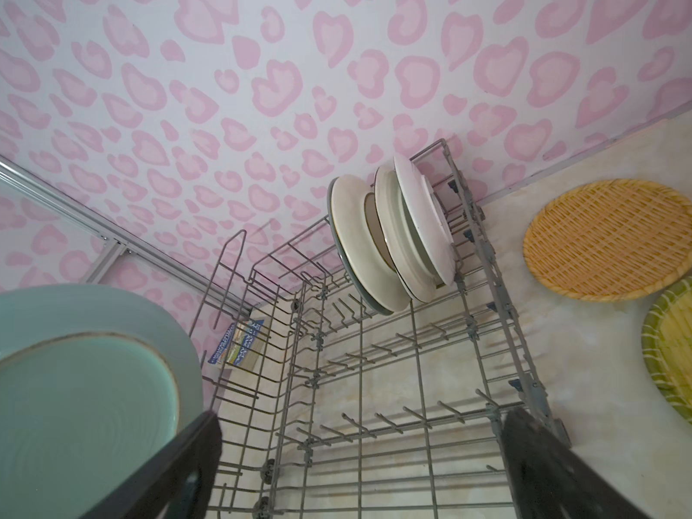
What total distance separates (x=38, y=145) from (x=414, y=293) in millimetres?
815

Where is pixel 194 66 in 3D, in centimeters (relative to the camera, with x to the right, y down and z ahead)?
(-24.6, -29.4, 48.6)

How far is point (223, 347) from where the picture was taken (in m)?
0.89

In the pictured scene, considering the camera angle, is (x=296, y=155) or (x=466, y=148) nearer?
(x=466, y=148)

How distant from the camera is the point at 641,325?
0.31 metres

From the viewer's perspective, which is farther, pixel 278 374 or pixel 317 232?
pixel 317 232

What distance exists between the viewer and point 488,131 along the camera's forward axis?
485 mm

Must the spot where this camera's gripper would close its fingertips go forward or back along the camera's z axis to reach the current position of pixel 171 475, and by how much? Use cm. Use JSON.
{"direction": "back", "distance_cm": 1.8}

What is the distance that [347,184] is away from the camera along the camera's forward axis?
428 mm

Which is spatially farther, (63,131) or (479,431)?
(63,131)

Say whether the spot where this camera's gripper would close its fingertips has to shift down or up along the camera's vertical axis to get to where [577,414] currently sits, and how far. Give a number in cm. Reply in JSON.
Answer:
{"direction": "down", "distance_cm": 10.8}

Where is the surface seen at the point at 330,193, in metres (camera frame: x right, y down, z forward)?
(-0.021, -0.085, 0.403)

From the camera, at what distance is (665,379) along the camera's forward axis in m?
0.26

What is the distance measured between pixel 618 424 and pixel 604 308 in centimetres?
12.2

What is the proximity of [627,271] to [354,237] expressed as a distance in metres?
0.33

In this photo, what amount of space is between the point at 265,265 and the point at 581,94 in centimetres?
75.6

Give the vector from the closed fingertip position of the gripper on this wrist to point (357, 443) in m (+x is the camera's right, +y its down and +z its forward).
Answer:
(0.015, 0.219, 0.359)

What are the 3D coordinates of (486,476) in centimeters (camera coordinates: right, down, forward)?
(16.3, 23.5, 32.7)

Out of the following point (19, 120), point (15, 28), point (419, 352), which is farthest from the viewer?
point (19, 120)

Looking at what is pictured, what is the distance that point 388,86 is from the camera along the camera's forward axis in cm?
46.0

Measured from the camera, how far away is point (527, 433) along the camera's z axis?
0.08 meters

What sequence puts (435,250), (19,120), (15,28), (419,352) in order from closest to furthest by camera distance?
(435,250) → (419,352) → (15,28) → (19,120)

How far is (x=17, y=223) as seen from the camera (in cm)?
66.1

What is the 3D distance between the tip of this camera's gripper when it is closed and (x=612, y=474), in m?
0.34

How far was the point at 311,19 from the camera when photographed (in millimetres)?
416

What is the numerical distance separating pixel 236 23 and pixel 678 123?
64.6cm

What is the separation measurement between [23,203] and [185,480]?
2.993ft
